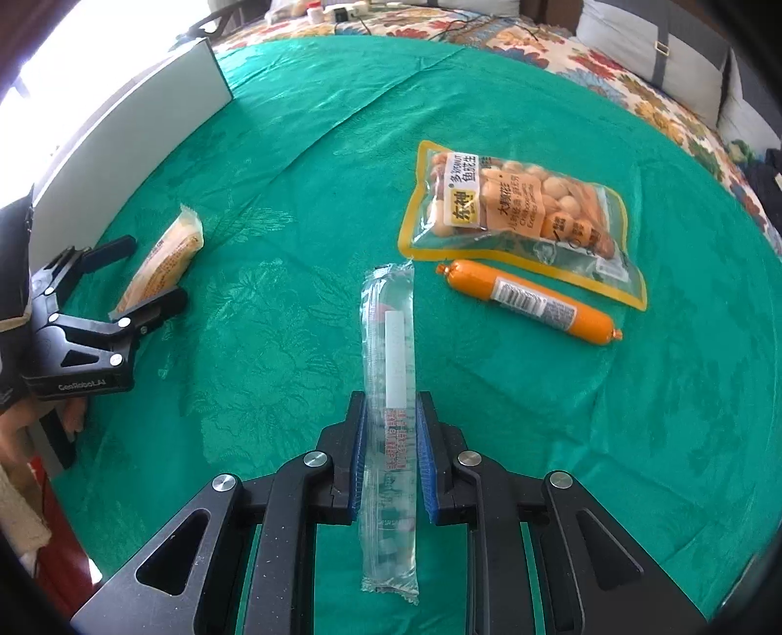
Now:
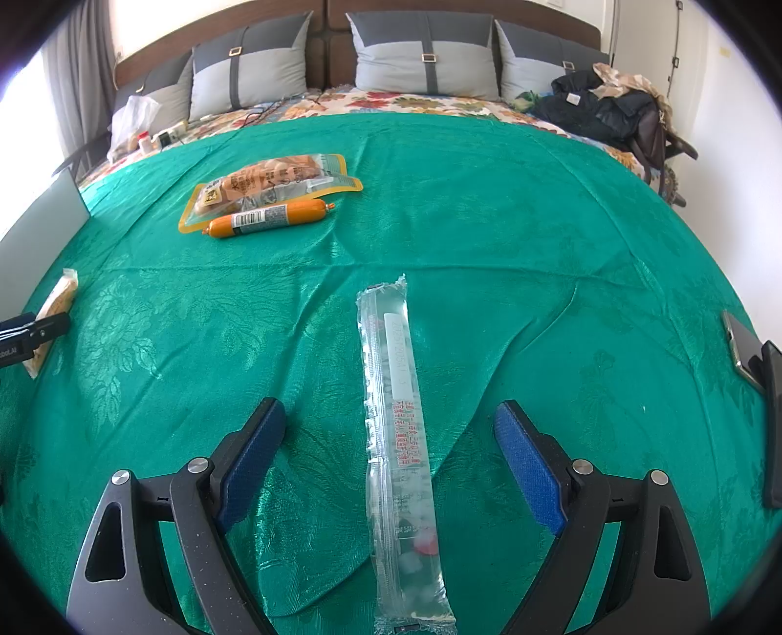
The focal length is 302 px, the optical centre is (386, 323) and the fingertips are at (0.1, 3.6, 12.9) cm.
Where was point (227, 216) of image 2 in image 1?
[486, 269]
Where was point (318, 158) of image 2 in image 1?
[604, 201]
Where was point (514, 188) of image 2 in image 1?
[738, 359]
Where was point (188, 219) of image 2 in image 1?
[418, 234]
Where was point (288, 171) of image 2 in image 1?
[584, 230]
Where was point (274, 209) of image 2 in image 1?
[559, 308]
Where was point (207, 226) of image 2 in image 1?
[449, 266]
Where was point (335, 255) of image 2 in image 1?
[594, 427]
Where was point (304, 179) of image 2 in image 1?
[595, 253]
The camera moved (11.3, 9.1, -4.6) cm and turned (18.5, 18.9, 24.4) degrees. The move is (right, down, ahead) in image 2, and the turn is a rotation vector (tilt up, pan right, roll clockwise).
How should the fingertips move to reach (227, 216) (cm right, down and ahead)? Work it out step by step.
Same point in image 1: (486, 269)
Lens distortion: too large to triangulate
Depth: about 18.8 cm
Right of the camera: about -11.6 cm
Down from the camera: about -7.8 cm
Offset = (right, down, depth) - fingertips = (-11.6, -7.8, 18.8) - (0.1, 3.6, 12.9) = (-11.7, -11.4, 5.9) cm
Between the fingers? no
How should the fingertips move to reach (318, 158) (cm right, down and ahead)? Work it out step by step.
Same point in image 1: (604, 201)
Lens distortion: too large to triangulate
Depth: about 24.3 cm
Right of the camera: about -6.2 cm
Down from the camera: about -15.2 cm
Offset = (right, down, depth) - fingertips = (-6.2, -15.2, 24.3) - (0.1, 3.6, 12.9) = (-6.3, -18.8, 11.4) cm
Between the fingers? no
